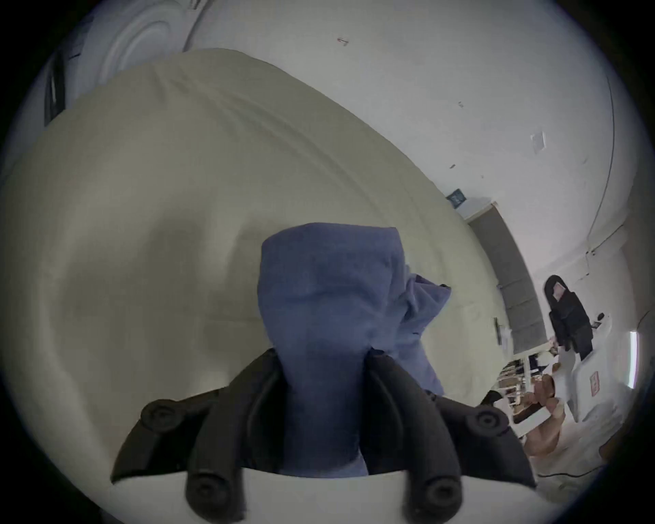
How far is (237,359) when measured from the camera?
0.355ft

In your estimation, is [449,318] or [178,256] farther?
[449,318]

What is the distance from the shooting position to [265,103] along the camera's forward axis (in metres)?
0.283

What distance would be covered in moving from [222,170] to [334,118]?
48.7 cm

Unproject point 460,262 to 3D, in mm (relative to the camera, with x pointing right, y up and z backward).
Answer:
(452, 0, -564)

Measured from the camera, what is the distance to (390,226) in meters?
0.322

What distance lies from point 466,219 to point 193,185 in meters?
1.837

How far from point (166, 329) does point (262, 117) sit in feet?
1.074

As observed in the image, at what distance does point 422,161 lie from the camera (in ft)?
3.253

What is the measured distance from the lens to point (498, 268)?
105.4 cm

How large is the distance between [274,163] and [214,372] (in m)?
0.225

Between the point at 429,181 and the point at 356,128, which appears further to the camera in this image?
the point at 429,181

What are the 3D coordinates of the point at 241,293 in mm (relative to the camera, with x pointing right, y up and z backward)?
(-62, -22, -130)

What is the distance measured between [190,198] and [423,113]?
3.652 feet

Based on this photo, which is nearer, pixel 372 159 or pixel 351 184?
pixel 351 184

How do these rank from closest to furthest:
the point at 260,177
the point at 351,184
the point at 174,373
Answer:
the point at 174,373
the point at 260,177
the point at 351,184

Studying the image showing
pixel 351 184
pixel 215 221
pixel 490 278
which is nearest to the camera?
pixel 215 221

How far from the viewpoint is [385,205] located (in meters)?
0.352

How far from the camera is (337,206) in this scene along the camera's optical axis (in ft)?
0.820

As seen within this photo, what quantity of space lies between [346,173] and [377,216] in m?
0.095

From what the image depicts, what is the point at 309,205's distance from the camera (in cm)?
21.6

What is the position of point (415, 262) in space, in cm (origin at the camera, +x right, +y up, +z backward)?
(15.5, 0.1, -32.2)

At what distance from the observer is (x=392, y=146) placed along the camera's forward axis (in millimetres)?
826
